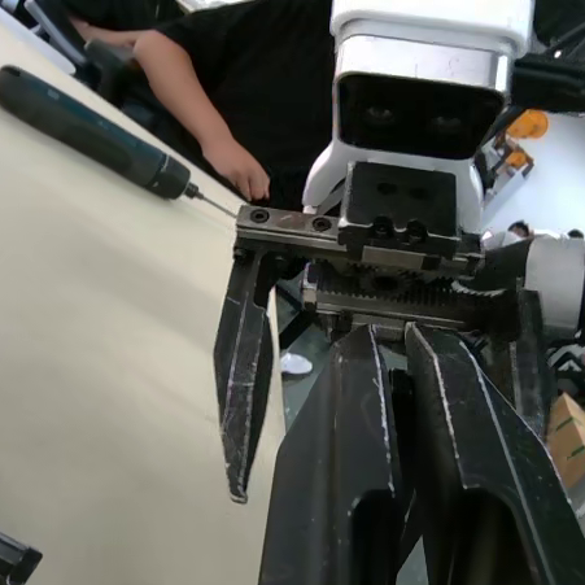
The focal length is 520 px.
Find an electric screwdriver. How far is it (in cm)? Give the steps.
Pixel: (92, 130)
Edges: (104, 164), (124, 129)
Apparent size = √((124 − 104)² + (164 − 129)²) = 40 px
Real size ≈ 3.7 cm
Distance = focal length × real size / apparent size = 520 × 3.7 / 40 = 48.1 cm
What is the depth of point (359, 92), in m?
0.112
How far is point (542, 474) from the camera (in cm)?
6.1
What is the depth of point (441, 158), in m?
0.140
